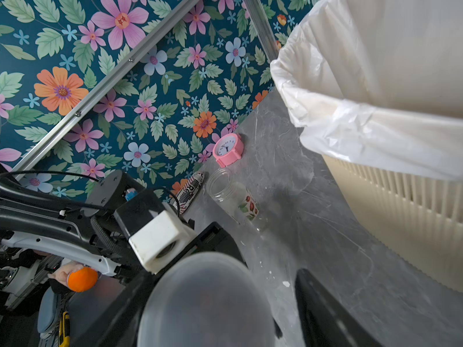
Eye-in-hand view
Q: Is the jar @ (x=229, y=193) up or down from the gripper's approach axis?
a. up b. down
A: b
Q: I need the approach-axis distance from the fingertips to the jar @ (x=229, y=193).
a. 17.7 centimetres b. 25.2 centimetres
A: b
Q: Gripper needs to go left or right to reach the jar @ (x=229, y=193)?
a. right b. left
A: a
